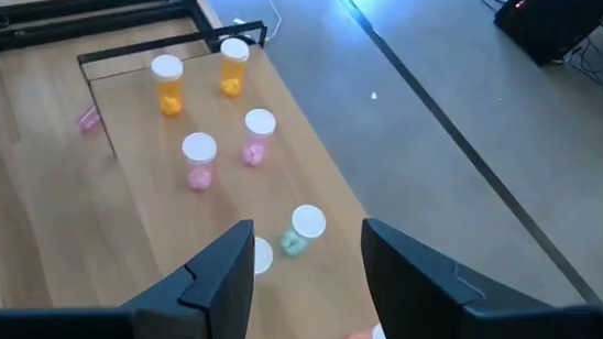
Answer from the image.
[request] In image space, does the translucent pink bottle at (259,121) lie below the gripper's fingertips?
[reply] No.
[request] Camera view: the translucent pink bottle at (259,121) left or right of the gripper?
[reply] Left.
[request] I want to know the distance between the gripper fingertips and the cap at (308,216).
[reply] 164 millimeters.
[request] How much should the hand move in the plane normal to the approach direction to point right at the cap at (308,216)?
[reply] Right: 11 millimeters and down: 71 millimeters.
